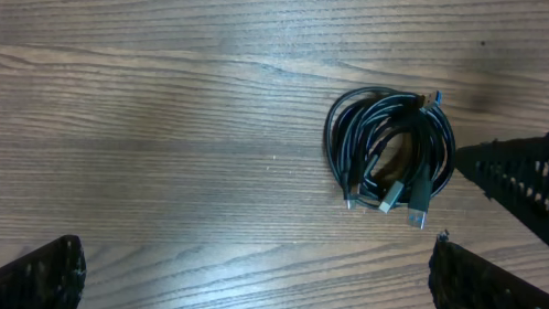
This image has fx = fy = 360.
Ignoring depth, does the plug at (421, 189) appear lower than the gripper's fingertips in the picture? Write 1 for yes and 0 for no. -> 0.
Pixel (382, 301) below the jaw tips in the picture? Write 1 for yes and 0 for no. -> 1.
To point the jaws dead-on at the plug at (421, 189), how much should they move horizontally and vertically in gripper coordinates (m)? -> You'd move 0.122 metres right and 0.088 metres down.
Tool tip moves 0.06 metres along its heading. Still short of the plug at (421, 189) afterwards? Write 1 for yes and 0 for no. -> 1
